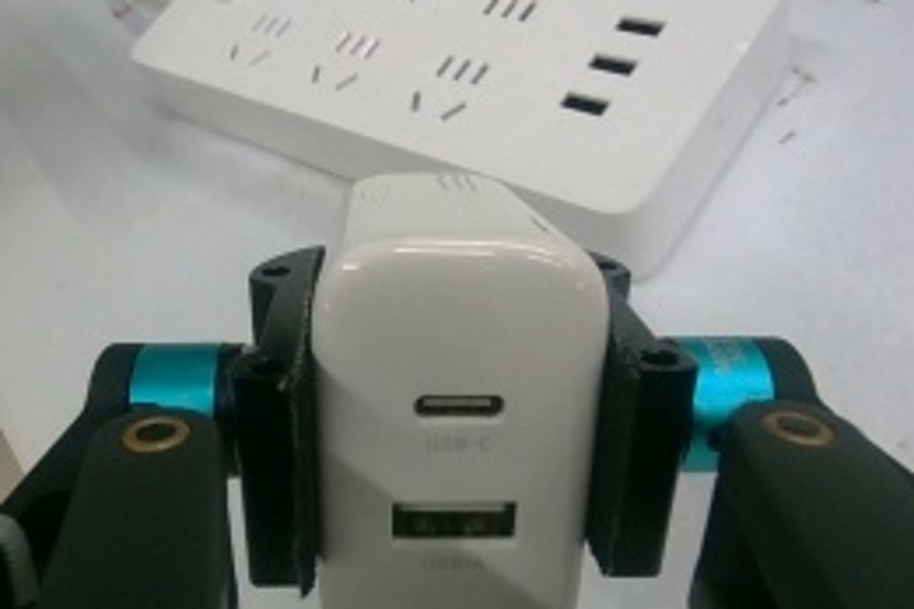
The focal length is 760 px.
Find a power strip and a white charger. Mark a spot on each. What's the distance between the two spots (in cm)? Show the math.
Power strip: pixel (558, 64), depth ≈ 20.4 cm
White charger: pixel (460, 295), depth ≈ 8.5 cm
Gap in the image plane ≈ 8.2 cm
Depth gap = 20.4 - 8.5 = 11.9 cm
Total distance = √(gap in the image plane² + depth gap²) = √(8.2² + 11.9²) = 14.5 cm
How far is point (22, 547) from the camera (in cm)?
7.2
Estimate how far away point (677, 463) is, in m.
0.09
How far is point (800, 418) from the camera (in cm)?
7.7
